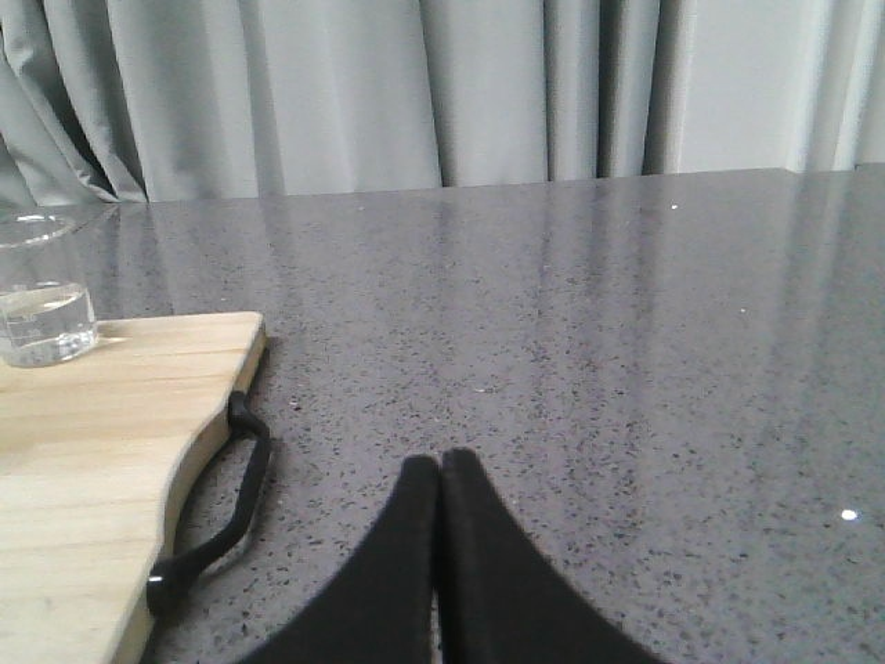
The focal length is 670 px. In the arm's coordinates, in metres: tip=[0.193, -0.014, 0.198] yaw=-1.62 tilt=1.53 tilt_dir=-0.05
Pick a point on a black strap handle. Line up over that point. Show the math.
Black strap handle: pixel (173, 574)
Spot straight below the gripper: below the image
Error right in the image ~ -0.087 m
Error up in the image ~ 0.061 m
Image right, in the arm's axes = (cos(yaw), sin(yaw)) = (cos(-1.62), sin(-1.62)) = (-0.049, -0.999)
Image up, in the arm's axes = (-sin(yaw), cos(yaw)) = (0.999, -0.049)
Move = error right * image right + error up * image up = -0.087 * (-0.049, -0.999) + 0.061 * (0.999, -0.049) = (0.065, 0.084) m
Target = tip + move = (0.193, -0.014) + (0.065, 0.084) = (0.258, 0.070) m
Distance to move = sqrt(0.065**2 + 0.084**2) = 0.106 m
Already lined up (within 0.02 m)? 0.106 >= 0.02, so no
